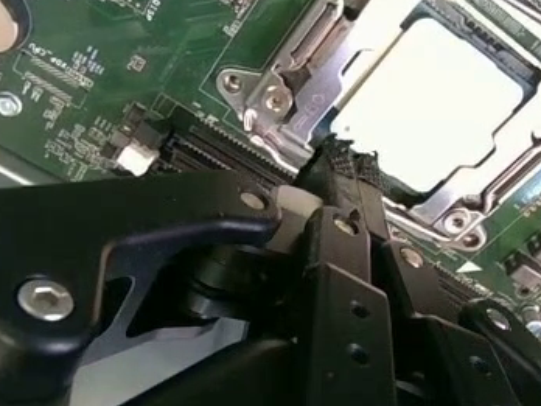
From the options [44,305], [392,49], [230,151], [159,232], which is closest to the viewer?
[44,305]

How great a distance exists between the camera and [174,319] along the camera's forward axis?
106mm

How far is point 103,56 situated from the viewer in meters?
0.179

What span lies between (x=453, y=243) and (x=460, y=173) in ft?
0.101

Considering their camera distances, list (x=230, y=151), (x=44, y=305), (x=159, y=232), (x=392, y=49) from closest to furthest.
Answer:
(x=44, y=305)
(x=159, y=232)
(x=392, y=49)
(x=230, y=151)

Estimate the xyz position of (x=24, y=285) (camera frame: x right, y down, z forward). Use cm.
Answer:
(-2.8, 0.9, 7.2)

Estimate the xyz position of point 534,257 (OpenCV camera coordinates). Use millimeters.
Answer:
(86, 18, 198)

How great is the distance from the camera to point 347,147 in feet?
0.513

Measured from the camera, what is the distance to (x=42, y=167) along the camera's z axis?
0.203 m

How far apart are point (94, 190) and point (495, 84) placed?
0.116 metres

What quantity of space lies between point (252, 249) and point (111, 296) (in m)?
0.027

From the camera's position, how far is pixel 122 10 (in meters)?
0.171

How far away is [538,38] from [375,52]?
4.4cm

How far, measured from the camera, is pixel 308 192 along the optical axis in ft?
0.489

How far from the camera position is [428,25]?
0.514 feet

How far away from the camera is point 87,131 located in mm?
194

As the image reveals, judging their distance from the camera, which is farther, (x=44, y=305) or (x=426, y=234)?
(x=426, y=234)

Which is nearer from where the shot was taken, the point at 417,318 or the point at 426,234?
the point at 417,318

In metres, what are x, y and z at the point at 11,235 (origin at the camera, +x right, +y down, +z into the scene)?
(-0.032, 0.004, 0.078)

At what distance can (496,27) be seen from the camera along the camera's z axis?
15.7 centimetres

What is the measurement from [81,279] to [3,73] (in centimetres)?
13.1
